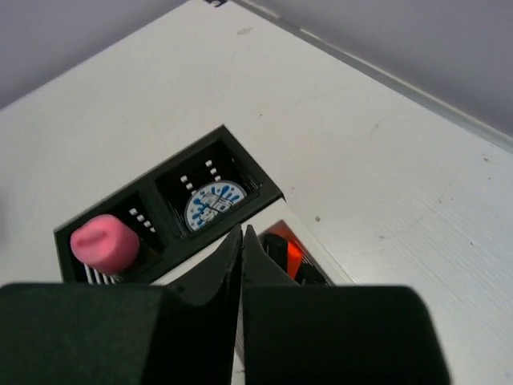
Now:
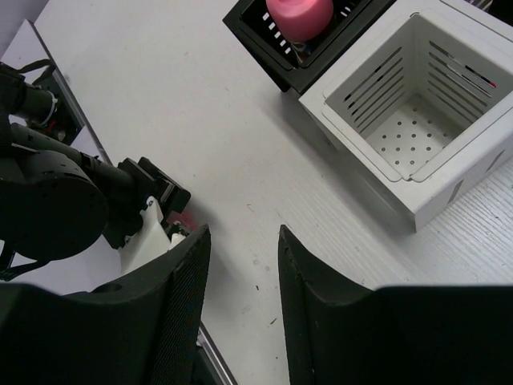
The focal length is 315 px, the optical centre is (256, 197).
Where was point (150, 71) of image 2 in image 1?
[35, 218]
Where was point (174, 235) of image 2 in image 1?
out of view
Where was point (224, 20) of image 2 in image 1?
[54, 233]
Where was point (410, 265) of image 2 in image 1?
out of view
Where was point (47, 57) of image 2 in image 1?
out of view
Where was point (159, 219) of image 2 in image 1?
out of view
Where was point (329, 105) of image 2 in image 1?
hidden
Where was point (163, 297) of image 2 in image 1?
on the gripper
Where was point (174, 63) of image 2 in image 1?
[58, 218]
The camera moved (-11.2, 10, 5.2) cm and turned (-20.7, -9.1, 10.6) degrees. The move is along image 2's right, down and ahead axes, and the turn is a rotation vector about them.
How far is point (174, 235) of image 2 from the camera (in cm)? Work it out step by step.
Match in image 1: out of view, so can't triangulate
Depth by eye ~ 24.5 cm
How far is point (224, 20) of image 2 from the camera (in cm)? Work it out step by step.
Match in image 1: (54, 233)
Lens distortion: small
With the camera's turn undone = (54, 233) rotated by (20.7, 9.1, -10.6) degrees = (117, 150)
Shift in y = 150 - 20 = 130 px
Pixels from centre = 150 - 197 = -47 px
Depth = (focal length * move down - pixels from centre * move ahead) / shift = (315 * 10 - (-47) * 5.2) / 130 = (3150 - (-244.4)) / 130 = 3394.4 / 130 = 26.1 cm
